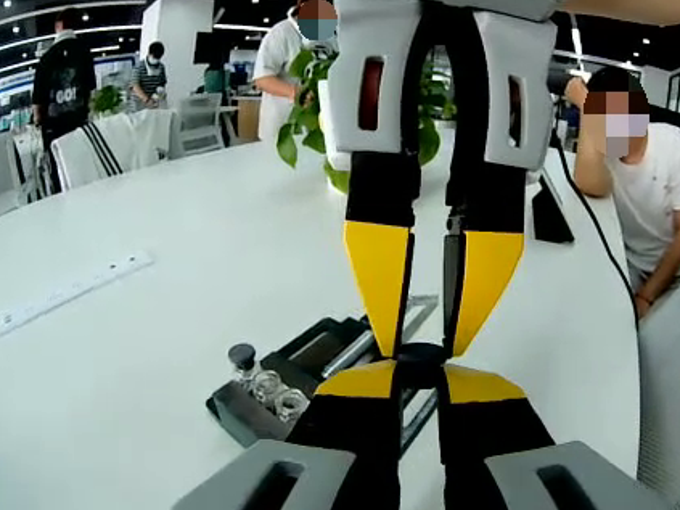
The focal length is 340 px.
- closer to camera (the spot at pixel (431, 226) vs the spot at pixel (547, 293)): spot at pixel (547, 293)
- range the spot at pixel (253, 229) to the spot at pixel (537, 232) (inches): 19.3
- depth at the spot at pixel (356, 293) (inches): 15.5
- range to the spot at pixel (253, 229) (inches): 21.8
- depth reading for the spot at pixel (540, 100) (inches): 3.7
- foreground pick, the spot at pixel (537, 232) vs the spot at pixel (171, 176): spot at pixel (537, 232)
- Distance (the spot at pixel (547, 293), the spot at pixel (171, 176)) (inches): 35.8
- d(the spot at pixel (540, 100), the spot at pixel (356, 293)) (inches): 12.6
